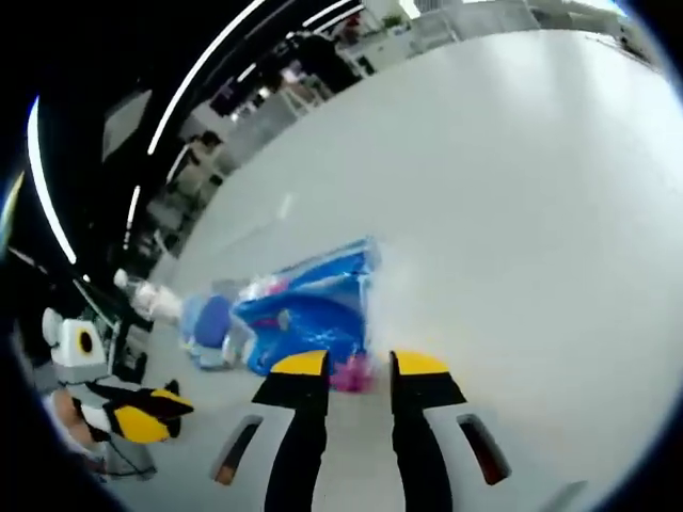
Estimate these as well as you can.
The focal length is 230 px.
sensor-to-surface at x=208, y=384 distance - 20 cm.
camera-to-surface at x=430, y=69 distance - 37 cm.
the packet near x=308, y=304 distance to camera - 15 cm.
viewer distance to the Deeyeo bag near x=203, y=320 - 27 cm.
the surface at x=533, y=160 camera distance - 13 cm.
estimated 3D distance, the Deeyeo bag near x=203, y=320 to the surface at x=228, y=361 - 12 cm.
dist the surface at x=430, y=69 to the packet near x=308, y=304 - 53 cm.
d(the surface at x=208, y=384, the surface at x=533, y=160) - 42 cm.
